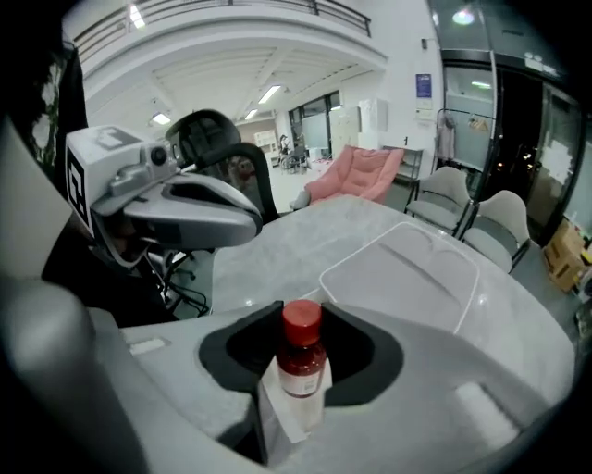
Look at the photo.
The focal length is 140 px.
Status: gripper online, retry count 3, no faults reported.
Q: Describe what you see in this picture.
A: A wide-angle view of an indoor space with a grey table, several chairs, a second gripper-like device on the left, and a small red-capped bottle at the gripper in front.
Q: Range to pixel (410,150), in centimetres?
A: 208.1
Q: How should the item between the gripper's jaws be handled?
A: Hold it upright with a gentle, steady grip so it doesn't slip or spill.
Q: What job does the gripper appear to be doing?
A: Gripping a small bottle
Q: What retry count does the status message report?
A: 3 retries
